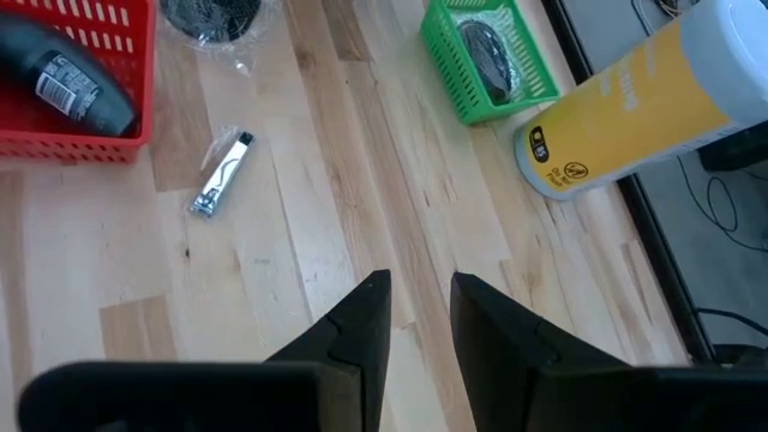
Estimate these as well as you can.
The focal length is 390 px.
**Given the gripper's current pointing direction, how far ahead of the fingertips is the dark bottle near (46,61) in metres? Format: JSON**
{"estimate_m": 0.155}

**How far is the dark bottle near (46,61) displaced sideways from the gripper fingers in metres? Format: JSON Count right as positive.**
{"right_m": -0.214}

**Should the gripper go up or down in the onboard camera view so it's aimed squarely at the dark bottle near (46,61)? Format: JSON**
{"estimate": "up"}

